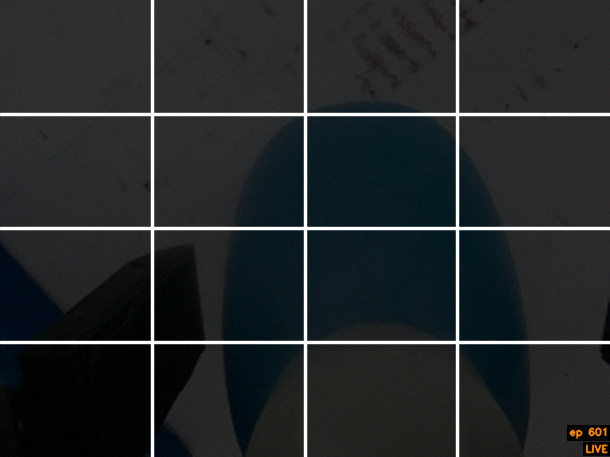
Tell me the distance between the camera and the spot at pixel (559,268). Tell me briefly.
Looks like 22.7 cm.
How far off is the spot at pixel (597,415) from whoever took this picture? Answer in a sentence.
I'd say 23.5 cm.
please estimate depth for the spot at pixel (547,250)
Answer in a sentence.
That's 22.7 cm.
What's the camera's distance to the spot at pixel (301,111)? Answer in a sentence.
The spot at pixel (301,111) sits about 23.2 cm away.
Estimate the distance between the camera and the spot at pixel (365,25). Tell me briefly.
22.4 cm or so.
